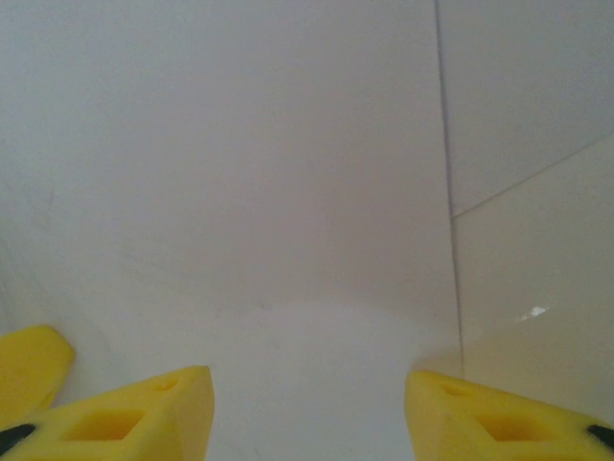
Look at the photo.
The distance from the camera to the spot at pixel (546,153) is 56mm.
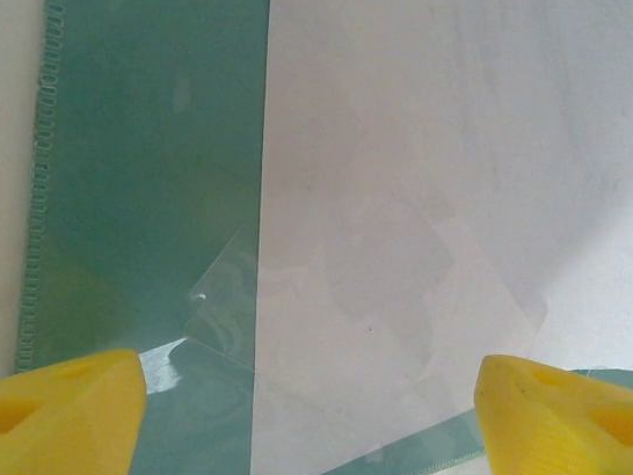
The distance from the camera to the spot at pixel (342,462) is 162mm.
